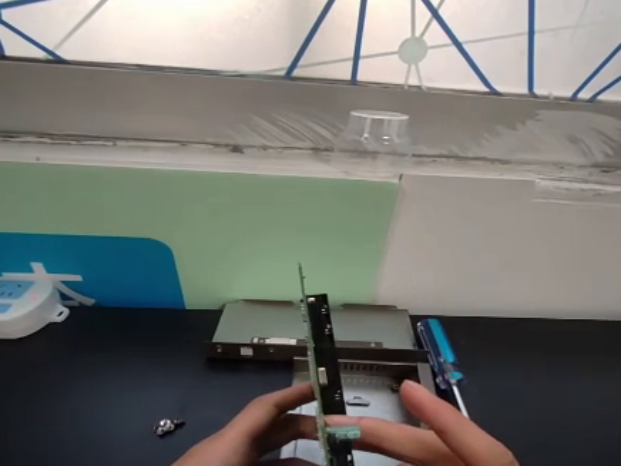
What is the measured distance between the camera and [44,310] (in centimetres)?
38.0

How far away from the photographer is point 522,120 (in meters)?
0.402

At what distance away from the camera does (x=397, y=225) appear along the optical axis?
0.388 metres

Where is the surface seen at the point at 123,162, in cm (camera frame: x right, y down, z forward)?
(-13.9, -6.6, 36.1)

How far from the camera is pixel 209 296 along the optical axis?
16.92 inches

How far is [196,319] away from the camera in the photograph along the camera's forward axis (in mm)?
437

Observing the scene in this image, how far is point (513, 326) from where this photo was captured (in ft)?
1.567

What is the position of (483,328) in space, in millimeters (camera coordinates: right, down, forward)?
(195, 142, 481)

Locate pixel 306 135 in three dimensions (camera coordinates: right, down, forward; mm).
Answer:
(-3, -104, 406)

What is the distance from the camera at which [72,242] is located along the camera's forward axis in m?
0.399

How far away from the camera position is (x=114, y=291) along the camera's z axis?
0.426m

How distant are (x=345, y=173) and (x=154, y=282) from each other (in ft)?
0.715

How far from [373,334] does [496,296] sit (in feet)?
0.460

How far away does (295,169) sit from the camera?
14.08 inches
